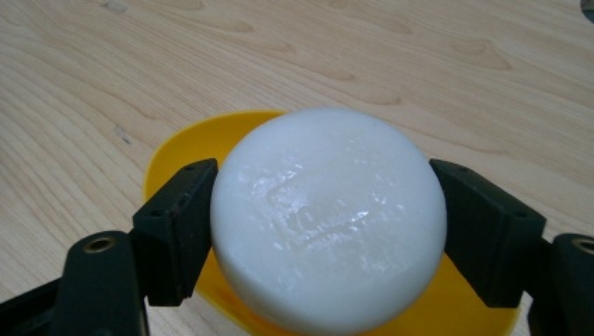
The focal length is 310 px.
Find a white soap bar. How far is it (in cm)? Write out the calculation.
Pixel: (328, 207)
Edge pixels: (212, 221), (444, 221)
Size in pixels = 444 − 212 = 232 px
True size ≈ 5.9 cm
Depth = focal length × true size / size in pixels = 310 × 5.9 / 232 = 7.9 cm
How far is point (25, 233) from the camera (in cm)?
16.1
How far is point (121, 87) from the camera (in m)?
0.202
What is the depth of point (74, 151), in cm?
18.2
